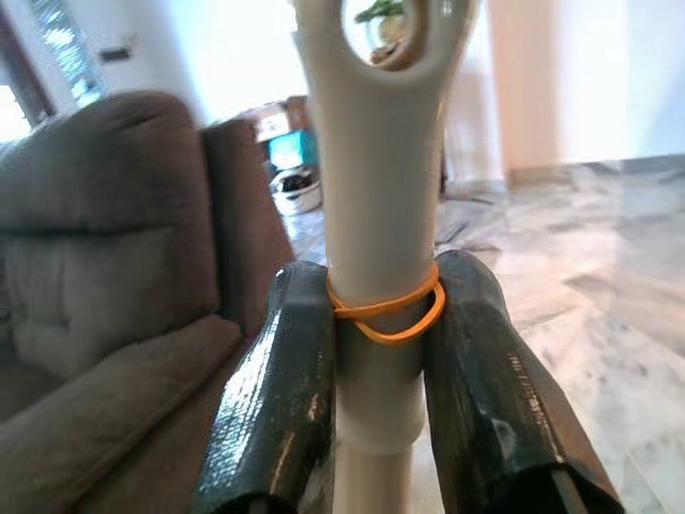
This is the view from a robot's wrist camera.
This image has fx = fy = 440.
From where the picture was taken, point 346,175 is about 2.6 inches away.
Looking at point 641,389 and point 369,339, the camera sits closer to point 369,339.
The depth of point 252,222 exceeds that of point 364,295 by 29.4 inches.
